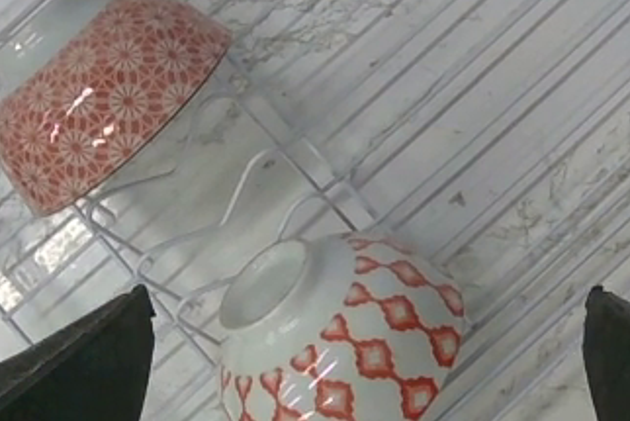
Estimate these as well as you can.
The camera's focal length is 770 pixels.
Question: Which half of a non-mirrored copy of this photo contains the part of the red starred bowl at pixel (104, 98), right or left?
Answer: left

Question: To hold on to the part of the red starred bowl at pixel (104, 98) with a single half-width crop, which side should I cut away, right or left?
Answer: right

